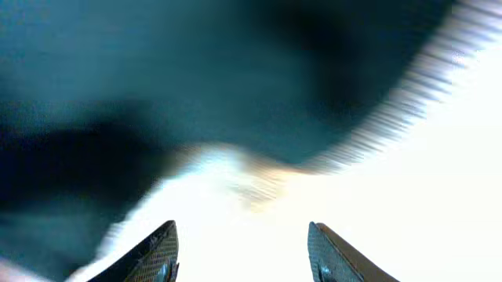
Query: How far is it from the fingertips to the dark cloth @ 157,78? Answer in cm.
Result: That's about 7.2 cm.
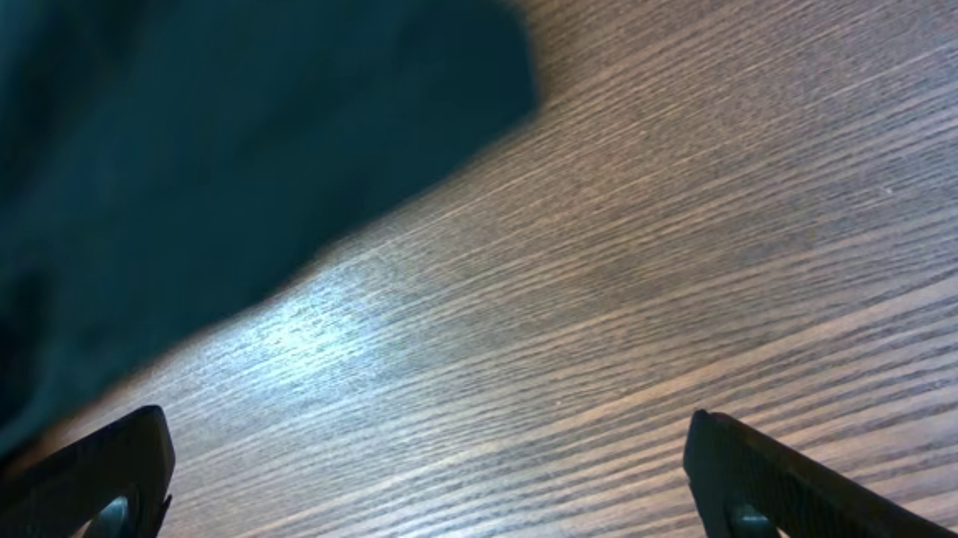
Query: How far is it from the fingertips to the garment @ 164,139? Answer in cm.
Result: That's about 18.6 cm.
